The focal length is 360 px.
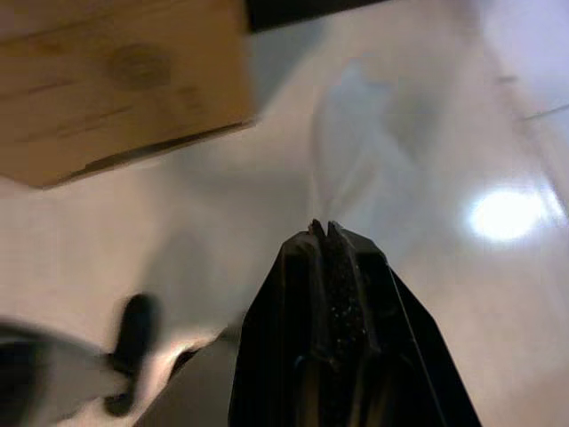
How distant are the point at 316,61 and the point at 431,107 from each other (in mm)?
277

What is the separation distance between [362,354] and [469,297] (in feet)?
2.26

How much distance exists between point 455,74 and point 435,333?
901 mm

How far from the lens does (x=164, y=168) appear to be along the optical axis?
2.475 feet

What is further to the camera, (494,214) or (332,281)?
(494,214)

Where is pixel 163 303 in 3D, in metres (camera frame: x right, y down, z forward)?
(-0.218, 0.170, 0.655)

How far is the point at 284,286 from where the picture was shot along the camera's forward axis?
0.238 feet

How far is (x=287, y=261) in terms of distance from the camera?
79 mm

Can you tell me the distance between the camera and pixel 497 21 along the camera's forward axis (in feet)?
2.79

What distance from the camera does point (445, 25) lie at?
2.782 feet

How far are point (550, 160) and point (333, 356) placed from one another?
868 millimetres

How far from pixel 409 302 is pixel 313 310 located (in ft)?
0.06

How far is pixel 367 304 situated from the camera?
0.224 feet

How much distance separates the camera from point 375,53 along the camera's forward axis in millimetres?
829

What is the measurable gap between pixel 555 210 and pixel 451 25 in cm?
47.7

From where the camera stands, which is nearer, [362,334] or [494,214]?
[362,334]

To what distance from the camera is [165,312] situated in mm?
651

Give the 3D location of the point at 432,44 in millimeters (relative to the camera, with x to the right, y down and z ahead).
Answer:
(345, -382, 838)

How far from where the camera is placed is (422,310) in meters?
0.07

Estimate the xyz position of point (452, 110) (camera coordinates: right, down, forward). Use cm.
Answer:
(37.1, -21.8, 79.8)
